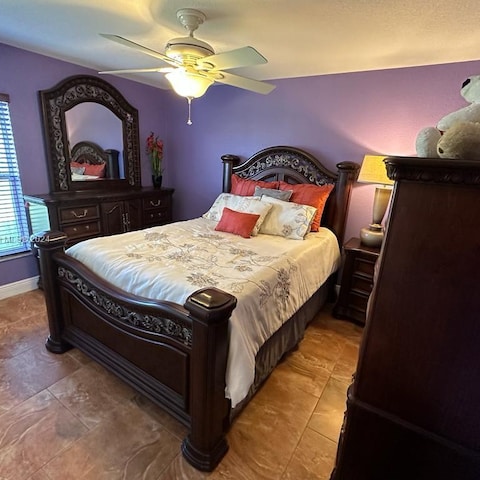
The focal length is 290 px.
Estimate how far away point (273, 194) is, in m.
2.947
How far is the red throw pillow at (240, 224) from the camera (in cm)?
261.3
